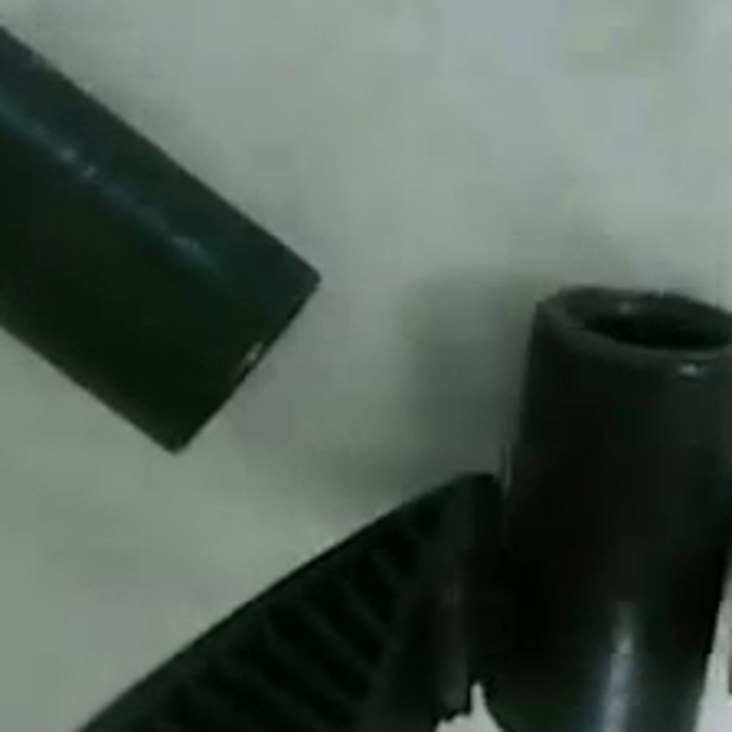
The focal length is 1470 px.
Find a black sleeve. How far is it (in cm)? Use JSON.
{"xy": [632, 403], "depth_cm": 11.7}
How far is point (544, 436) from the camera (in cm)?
12.1
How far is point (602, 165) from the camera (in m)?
0.119
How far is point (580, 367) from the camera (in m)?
0.117
